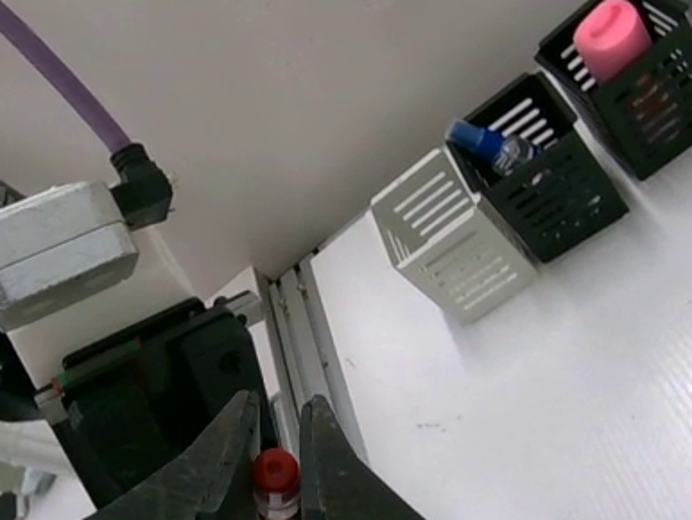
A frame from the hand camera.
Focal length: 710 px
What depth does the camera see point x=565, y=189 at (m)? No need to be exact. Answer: Around 0.52 m.
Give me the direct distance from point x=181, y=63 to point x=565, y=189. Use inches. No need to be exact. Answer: Close to 14 in.
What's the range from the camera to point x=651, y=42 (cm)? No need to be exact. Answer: It's roughly 49 cm from the lens.
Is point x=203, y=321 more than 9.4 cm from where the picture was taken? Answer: Yes
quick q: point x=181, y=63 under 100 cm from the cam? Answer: Yes
